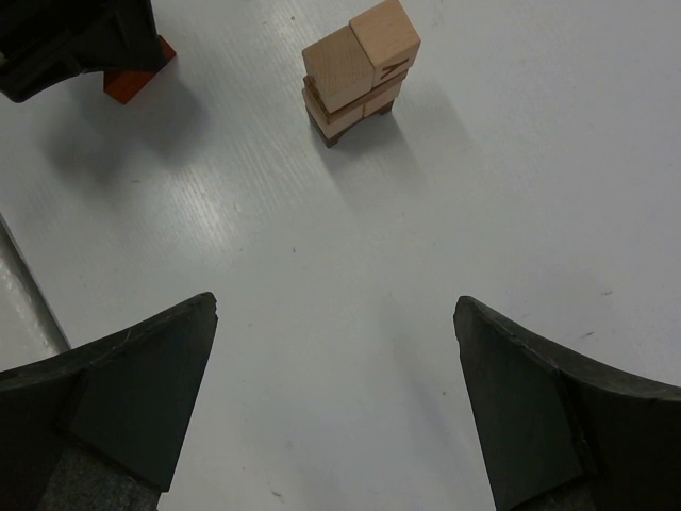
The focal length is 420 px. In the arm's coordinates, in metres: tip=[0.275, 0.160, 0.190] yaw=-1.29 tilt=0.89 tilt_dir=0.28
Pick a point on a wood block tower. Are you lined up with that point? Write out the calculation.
Wood block tower: at (358, 66)
Going straight down, the gripper lands at: (345, 280)
Gap right in the picture ≈ 0.009 m
Gap up in the picture ≈ 0.121 m
Picture right, in the arm's axes = (cos(yaw), sin(yaw)) = (cos(-1.29), sin(-1.29)) = (0.277, -0.961)
Picture up, in the arm's axes = (-sin(yaw), cos(yaw)) = (0.961, 0.277)
Move = gap right × picture right + gap up × picture up = 0.009 × (0.277, -0.961) + 0.121 × (0.961, 0.277) = (0.119, 0.025) m
Goal = tip + move = (0.275, 0.160) + (0.119, 0.025) = (0.394, 0.185) m
Length of the move = √(0.119² + 0.025²) = 0.122 m
Lined up (within 0.02 m)? 0.122 ≥ 0.02, so no
